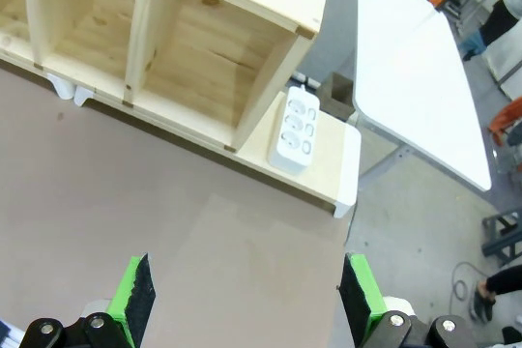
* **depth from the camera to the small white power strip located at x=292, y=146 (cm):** 60
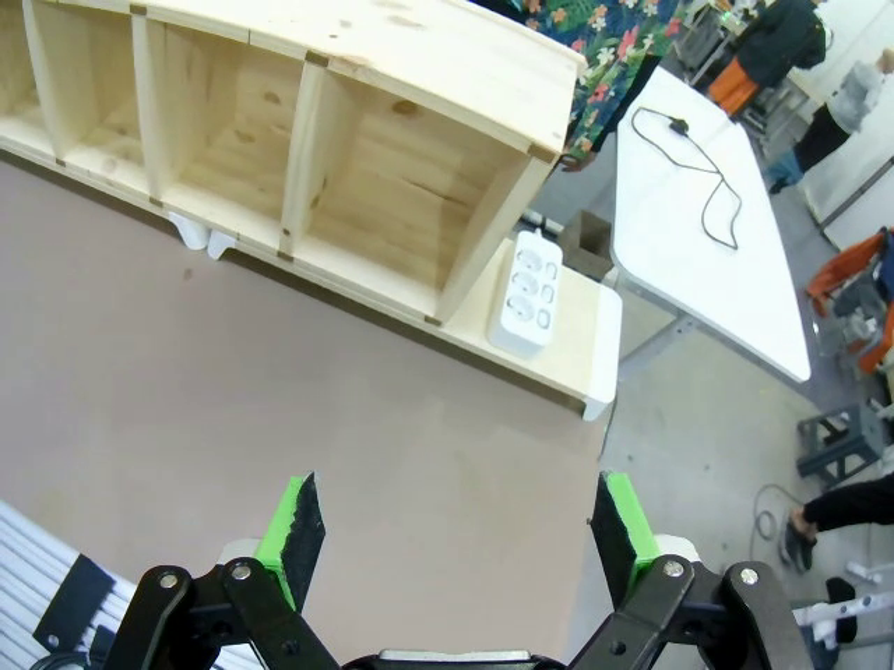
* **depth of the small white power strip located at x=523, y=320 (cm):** 60
